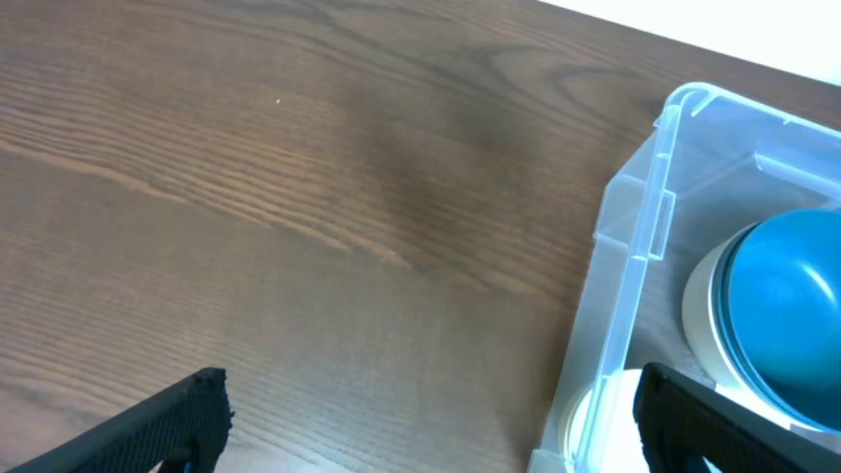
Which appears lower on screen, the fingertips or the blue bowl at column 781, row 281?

The fingertips

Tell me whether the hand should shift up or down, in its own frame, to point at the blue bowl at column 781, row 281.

Down

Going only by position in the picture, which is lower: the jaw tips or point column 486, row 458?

Point column 486, row 458

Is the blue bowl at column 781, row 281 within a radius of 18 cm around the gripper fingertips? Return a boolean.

False

